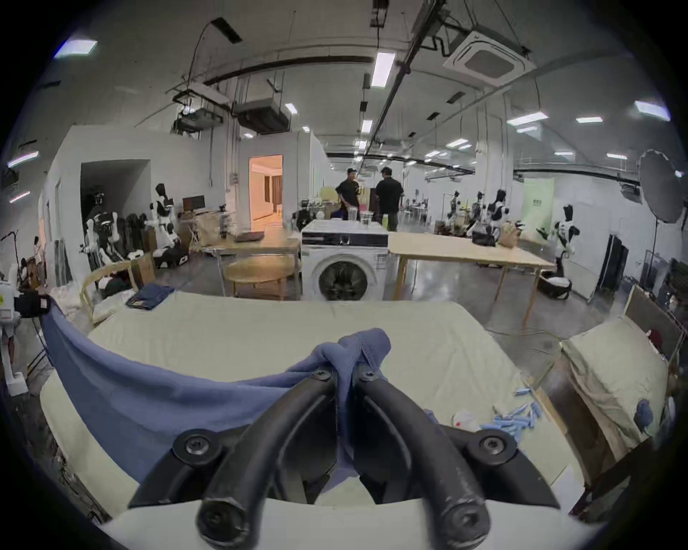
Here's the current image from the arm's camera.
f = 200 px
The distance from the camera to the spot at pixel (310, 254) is 4.4 feet.
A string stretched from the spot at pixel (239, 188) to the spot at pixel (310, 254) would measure 19.3 feet.
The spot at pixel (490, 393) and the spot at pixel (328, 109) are 29.9 feet apart.
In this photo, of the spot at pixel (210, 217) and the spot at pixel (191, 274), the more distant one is the spot at pixel (191, 274).
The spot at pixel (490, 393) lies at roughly 1.5 feet from the camera.
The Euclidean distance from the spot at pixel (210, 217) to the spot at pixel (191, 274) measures 6.3 feet.
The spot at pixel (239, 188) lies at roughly 18.3 feet from the camera.
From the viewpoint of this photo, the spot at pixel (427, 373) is 1.9 feet away.
